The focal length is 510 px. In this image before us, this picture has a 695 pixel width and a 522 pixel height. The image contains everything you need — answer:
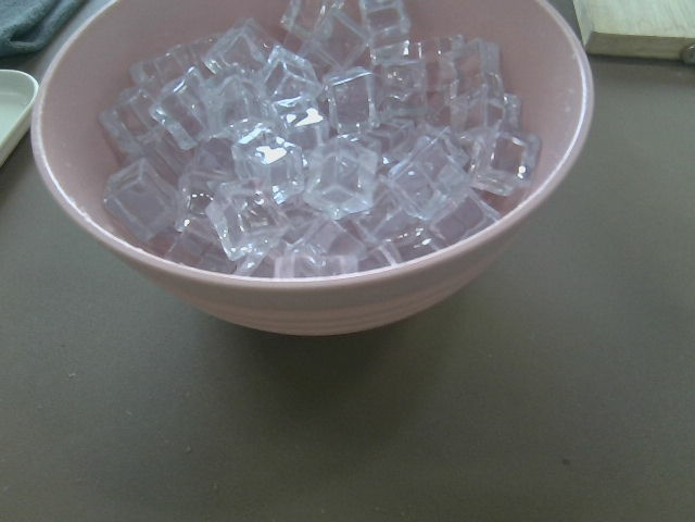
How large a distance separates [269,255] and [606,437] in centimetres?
15.2

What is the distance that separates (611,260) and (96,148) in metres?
0.240

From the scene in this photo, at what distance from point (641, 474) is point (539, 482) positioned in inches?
1.57

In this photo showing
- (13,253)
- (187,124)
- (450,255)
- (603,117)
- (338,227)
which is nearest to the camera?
(450,255)

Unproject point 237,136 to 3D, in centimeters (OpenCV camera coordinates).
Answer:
(-4.6, -5.3, 21.1)

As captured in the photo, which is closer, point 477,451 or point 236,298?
point 236,298

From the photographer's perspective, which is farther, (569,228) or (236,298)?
(569,228)

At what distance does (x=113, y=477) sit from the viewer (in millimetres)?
199

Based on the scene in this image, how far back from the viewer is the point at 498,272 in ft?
0.810

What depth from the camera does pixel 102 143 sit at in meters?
0.208

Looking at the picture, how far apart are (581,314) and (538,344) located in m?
0.027

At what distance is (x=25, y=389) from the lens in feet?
0.724

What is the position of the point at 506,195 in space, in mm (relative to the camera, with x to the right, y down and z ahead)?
(62, -27, 199)

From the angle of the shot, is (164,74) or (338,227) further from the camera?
(164,74)

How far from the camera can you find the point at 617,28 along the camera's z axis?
32.7 centimetres

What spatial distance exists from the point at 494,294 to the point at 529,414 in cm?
5.8

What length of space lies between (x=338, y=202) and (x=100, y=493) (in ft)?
0.478

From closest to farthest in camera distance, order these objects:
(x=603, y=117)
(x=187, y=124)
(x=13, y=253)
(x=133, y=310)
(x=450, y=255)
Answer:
(x=450, y=255) < (x=187, y=124) < (x=133, y=310) < (x=13, y=253) < (x=603, y=117)

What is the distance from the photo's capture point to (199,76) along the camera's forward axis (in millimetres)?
217

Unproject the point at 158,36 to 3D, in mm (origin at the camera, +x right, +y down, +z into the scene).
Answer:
(-87, -104, 230)

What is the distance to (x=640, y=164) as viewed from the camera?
0.283 metres

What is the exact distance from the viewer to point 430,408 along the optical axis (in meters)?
0.211

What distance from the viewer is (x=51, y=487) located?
197mm
